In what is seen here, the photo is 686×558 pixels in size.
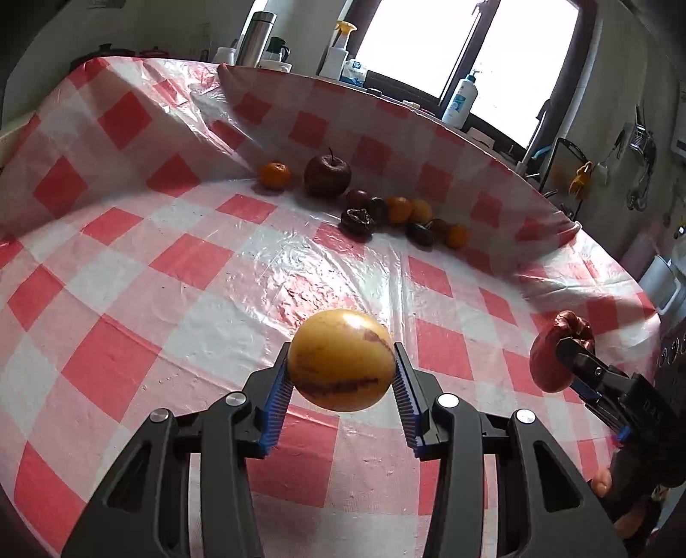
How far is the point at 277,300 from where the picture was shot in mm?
196

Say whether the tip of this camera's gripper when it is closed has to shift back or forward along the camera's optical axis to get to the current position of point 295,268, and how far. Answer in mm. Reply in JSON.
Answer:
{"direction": "forward", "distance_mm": 101}

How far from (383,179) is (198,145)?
11.47 inches

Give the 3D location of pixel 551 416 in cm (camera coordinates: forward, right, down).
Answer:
(19.1, 22.2, 14.1)

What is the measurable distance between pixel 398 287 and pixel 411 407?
196 millimetres

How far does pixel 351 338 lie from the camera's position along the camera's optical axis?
96 mm

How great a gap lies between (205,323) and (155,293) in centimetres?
4.8

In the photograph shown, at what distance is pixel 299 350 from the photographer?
0.099m

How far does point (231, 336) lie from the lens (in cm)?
15.8

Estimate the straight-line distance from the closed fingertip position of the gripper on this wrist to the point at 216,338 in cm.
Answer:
8.4

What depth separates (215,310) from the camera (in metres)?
0.168

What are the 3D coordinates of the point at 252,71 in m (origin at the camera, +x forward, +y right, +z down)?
(0.345, -0.168, -0.393)

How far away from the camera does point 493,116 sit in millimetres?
833

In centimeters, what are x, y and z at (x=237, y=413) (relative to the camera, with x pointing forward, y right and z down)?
(6.9, -3.2, 3.9)

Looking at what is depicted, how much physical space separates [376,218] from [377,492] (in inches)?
12.17

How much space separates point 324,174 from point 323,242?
11.6 centimetres

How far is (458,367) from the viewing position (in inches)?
8.12

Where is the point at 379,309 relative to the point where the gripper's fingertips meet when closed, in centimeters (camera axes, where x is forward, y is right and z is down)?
(9.9, 3.1, -1.3)

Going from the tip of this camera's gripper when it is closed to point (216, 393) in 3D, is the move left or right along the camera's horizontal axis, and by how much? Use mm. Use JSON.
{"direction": "left", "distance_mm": 71}

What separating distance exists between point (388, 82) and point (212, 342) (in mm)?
1165

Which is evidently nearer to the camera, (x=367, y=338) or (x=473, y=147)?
(x=367, y=338)

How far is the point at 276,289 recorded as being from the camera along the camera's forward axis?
0.204 m

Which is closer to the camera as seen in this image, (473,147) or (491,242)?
(473,147)

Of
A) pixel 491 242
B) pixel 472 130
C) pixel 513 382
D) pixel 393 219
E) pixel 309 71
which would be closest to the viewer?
pixel 513 382

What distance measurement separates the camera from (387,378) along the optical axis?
0.327 feet

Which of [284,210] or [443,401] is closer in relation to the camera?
[443,401]

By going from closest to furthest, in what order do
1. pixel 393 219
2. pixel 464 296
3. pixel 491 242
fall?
pixel 464 296 → pixel 393 219 → pixel 491 242
